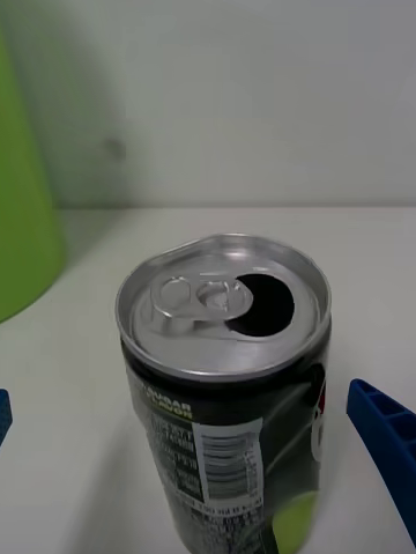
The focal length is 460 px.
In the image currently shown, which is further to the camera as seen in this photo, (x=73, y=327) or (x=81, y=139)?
(x=81, y=139)

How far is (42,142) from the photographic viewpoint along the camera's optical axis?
354mm

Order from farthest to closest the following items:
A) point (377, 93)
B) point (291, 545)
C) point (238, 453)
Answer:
point (377, 93), point (291, 545), point (238, 453)

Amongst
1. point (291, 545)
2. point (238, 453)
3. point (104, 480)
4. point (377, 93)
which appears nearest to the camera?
point (238, 453)

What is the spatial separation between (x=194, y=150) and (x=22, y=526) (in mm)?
265

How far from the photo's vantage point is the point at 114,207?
0.383 meters

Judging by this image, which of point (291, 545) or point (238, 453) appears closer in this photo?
point (238, 453)

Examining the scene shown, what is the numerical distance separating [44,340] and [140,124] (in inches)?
6.88

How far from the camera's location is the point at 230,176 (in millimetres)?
352

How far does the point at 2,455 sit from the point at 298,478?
13.9cm

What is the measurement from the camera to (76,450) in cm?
19.9

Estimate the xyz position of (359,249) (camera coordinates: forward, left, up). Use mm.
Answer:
(304, -99, 18)

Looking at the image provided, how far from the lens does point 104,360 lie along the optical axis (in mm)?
242

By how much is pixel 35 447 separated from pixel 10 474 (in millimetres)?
15

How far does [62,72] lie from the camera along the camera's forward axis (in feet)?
1.042

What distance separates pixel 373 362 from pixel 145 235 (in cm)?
18.9

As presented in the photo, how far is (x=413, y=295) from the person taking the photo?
0.263m

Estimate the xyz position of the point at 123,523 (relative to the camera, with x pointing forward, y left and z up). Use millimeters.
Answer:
(172, 32, -94)

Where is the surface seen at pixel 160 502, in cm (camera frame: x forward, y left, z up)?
(17.8, 1.9, -8.8)

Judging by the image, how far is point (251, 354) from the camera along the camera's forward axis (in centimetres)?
10.0

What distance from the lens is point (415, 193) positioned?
0.341 meters

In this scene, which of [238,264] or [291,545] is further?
[291,545]

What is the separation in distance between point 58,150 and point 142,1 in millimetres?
131
